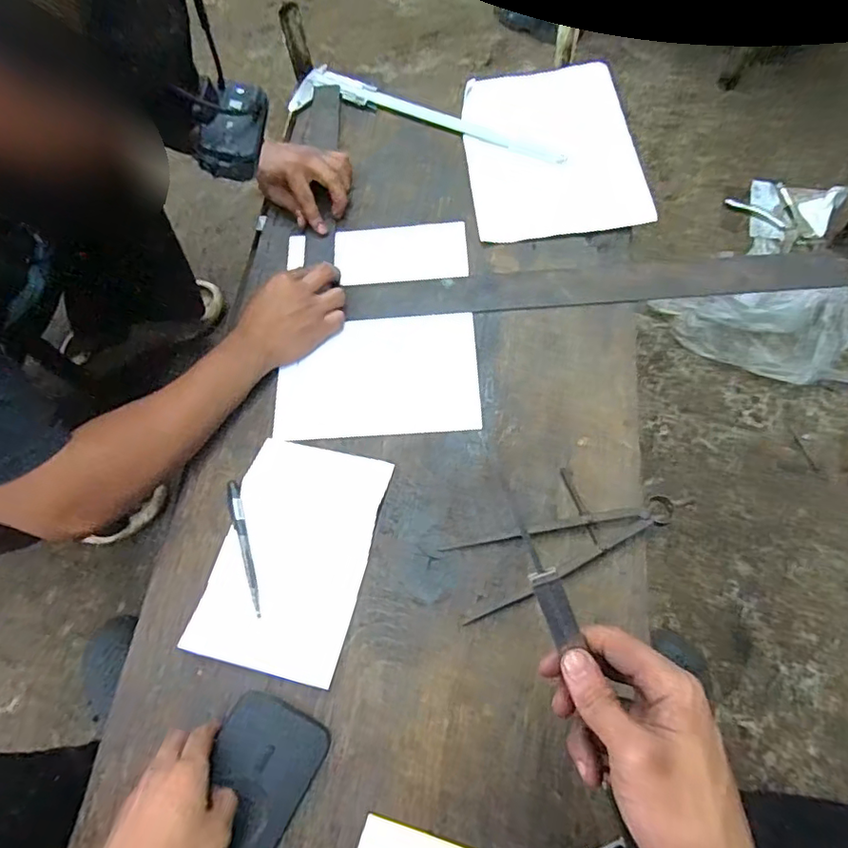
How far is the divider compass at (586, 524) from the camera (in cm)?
52.4
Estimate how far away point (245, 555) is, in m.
0.538
